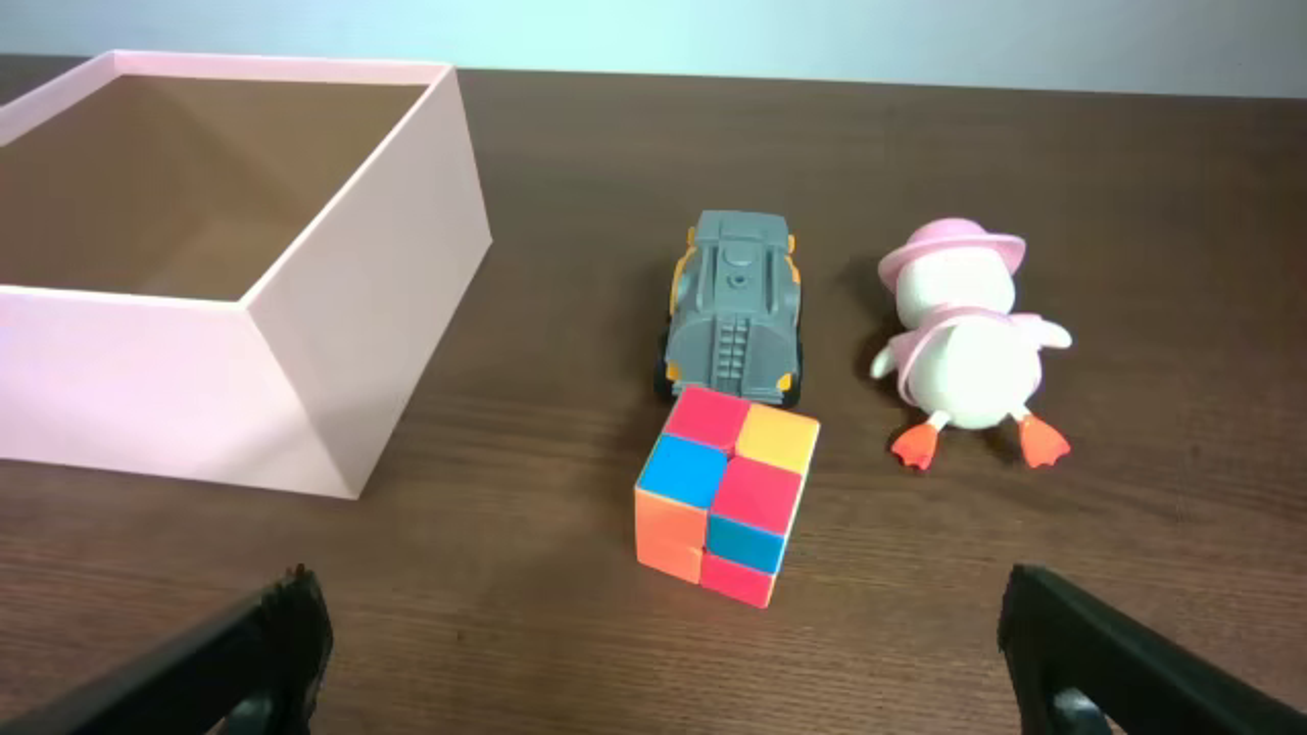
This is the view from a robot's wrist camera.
Q: Is a small rightward camera yaw a good way to centre the white duck toy?
A) yes
B) no
A: A
Q: To decrease the gap between the pink hat and the multicoloured cube at <719, 488> by moving only the pink hat, do I sweep it left or right in the image?
A) left
B) right
A: A
Q: For a person standing where the camera is and facing the same way, which hand, left or right, is farther from the white duck toy?
A) right
B) left
A: B
Q: If the photo were a map with north at the top, would the white duck toy be south of the multicoloured cube at <719, 488>?
A) yes
B) no
A: B
Q: Compared with panning left, does panning the camera right carry less or more chance of the pink hat blocking the middle of the view?
A) less
B) more
A: B
Q: To get the pink hat sharp after focusing on the multicoloured cube at <719, 488>, would the focus have to move farther out?
A) yes
B) no
A: A
